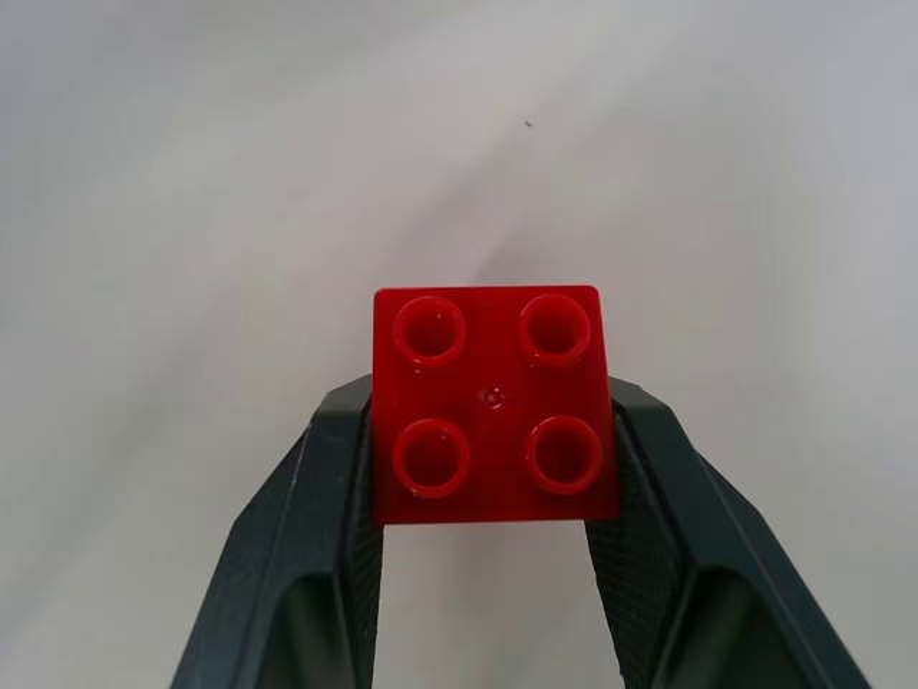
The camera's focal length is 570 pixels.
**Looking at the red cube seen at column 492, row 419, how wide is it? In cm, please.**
3.2 cm

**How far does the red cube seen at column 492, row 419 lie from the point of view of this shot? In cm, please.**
7.5 cm

